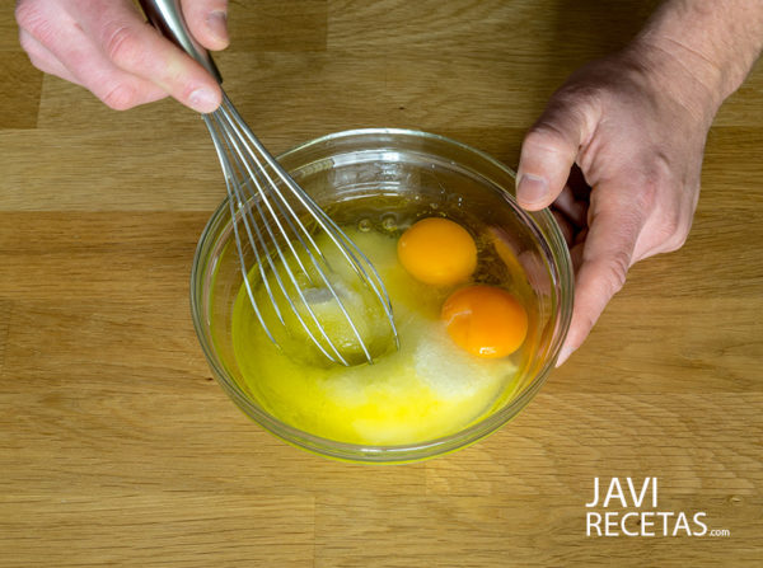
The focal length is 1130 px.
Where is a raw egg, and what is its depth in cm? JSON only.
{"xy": [485, 320], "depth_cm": 53.0}
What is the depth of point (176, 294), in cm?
57.3
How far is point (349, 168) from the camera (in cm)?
58.0
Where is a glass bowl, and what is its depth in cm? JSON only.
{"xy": [416, 189], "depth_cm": 58.5}
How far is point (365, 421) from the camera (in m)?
0.51
